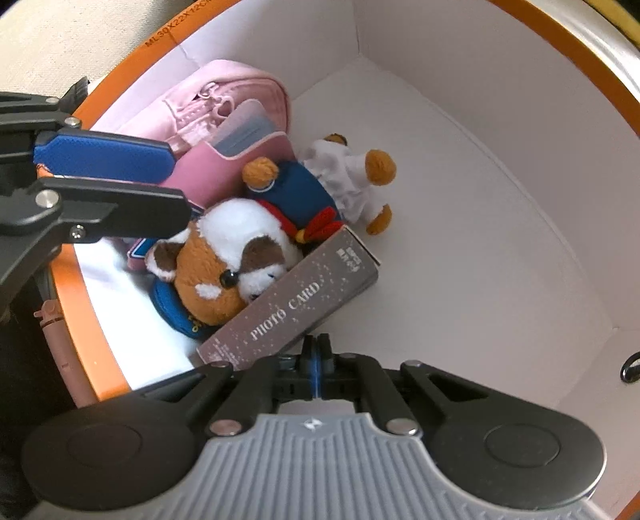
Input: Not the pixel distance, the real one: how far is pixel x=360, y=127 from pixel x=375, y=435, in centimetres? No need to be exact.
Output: 17 cm
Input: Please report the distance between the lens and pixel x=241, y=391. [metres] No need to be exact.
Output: 0.07 m
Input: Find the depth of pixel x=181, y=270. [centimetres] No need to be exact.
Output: 14 cm
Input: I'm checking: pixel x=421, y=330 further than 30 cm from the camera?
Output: no
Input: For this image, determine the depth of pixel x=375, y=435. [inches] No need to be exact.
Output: 2 in
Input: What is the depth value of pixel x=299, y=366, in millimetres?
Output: 94 mm
